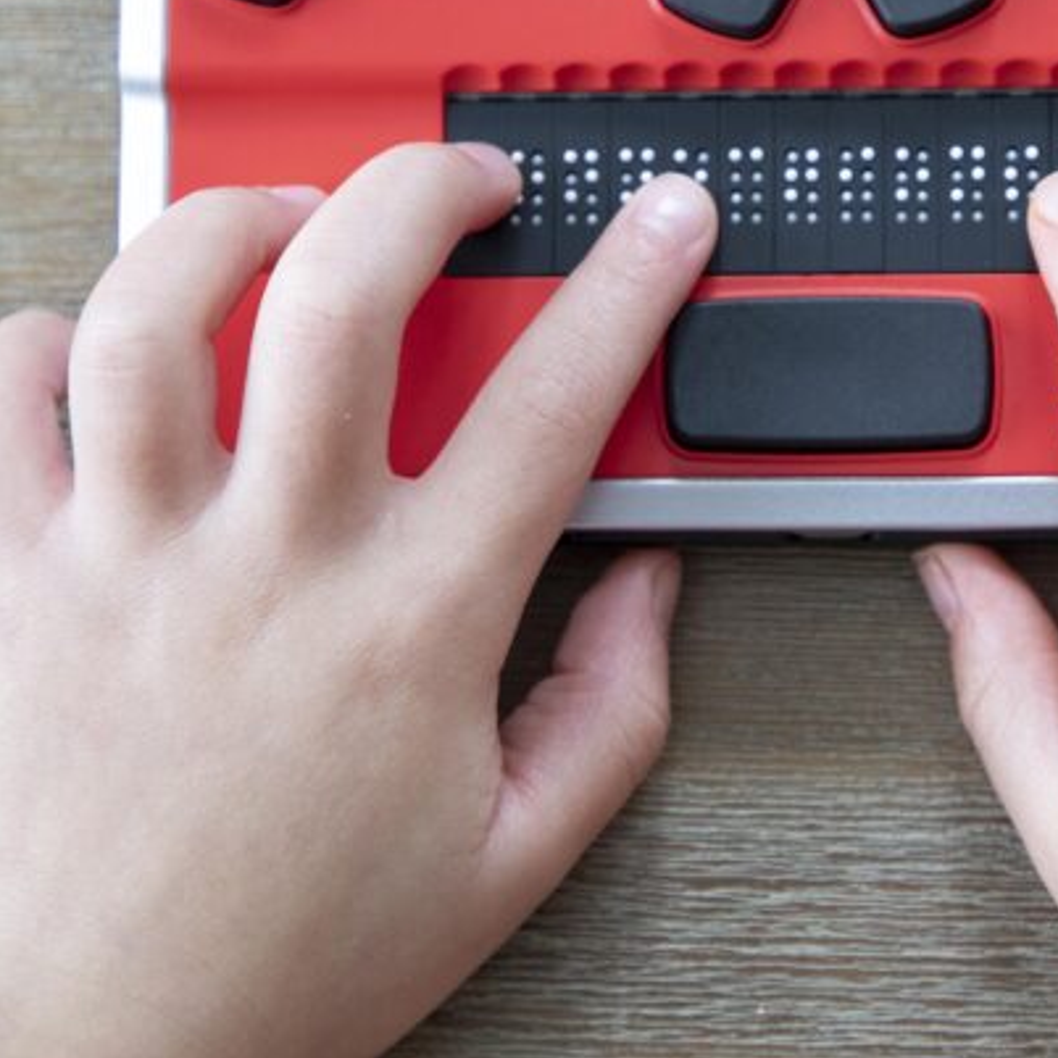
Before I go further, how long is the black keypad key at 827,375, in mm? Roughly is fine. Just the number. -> 38
